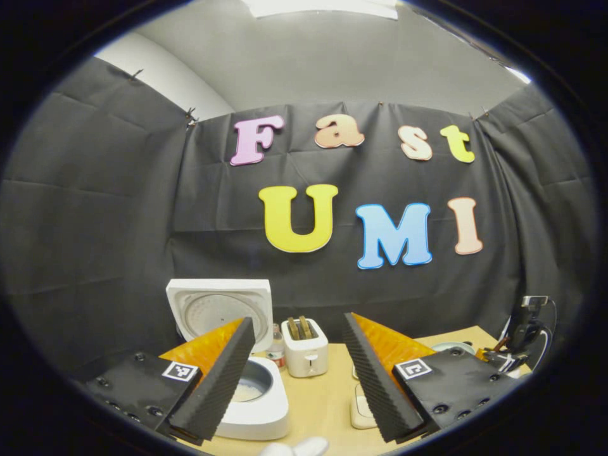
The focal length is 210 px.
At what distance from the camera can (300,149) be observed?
0.990 meters

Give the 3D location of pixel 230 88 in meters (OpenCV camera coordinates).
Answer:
(-1.017, -2.259, 2.069)

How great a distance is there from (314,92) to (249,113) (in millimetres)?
1679

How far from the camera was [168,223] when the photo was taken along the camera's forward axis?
962mm

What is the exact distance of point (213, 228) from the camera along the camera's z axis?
979 millimetres

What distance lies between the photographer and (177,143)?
3.389 feet

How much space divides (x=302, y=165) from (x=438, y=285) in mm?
963

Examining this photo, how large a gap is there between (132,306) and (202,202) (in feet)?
2.407

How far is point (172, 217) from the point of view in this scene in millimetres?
994

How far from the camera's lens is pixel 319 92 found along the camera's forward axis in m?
2.122

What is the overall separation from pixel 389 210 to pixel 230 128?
107.2 centimetres

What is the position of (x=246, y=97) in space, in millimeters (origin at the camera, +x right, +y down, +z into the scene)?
(-827, -2193, 2299)

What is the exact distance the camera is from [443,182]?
0.843m

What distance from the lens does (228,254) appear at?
0.954 metres

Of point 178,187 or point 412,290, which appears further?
point 178,187

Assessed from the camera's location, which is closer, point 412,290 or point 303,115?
point 412,290

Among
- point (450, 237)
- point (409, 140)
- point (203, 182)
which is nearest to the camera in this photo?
point (450, 237)

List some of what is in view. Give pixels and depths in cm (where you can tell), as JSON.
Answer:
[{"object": "toaster", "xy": [304, 348], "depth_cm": 52.0}, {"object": "open-lidded rice cooker", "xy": [255, 392]}]
